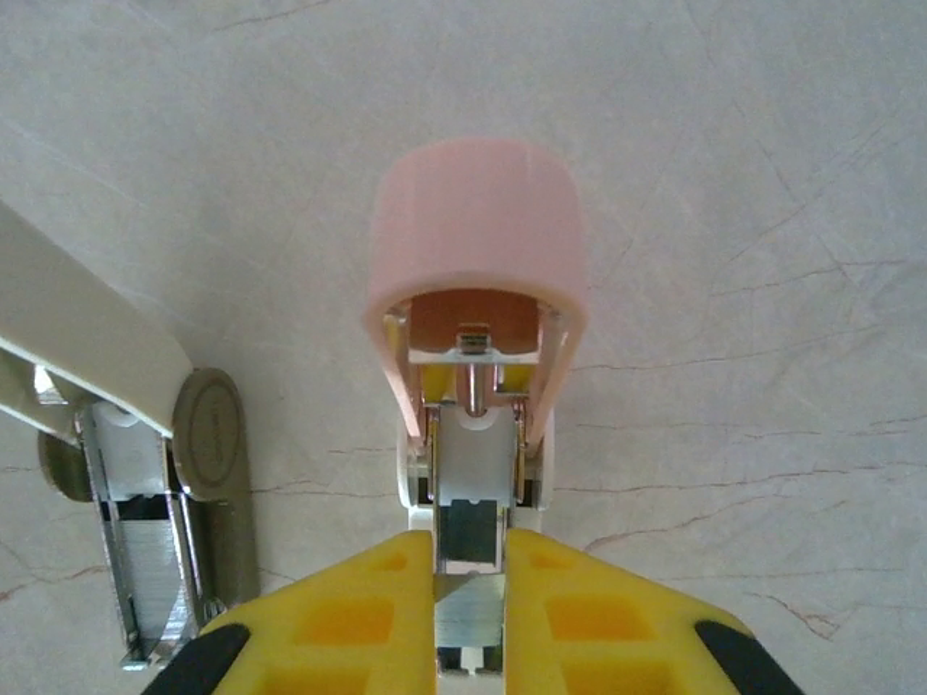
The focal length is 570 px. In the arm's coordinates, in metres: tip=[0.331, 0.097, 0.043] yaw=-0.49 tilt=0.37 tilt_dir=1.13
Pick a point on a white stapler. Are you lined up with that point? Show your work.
White stapler: at (87, 349)
Spot straight below the gripper: (466, 541)
Error right in the picture ≈ -0.052 m
Error up in the picture ≈ 0.037 m
Picture right, in the arm's axes = (cos(yaw), sin(yaw)) = (cos(-0.49), sin(-0.49)) = (0.882, -0.471)
Picture up, in the arm's axes = (-sin(yaw), cos(yaw)) = (0.471, 0.882)
Move = error right × picture right + error up × picture up = -0.052 × (0.882, -0.471) + 0.037 × (0.471, 0.882) = (-0.028, 0.057) m
Goal = tip + move = (0.331, 0.097) + (-0.028, 0.057) = (0.303, 0.154) m
Length of the move = √((-0.028)² + 0.057²) = 0.064 m
Lined up (within 0.02 m)? 0.064 ≥ 0.02, so no
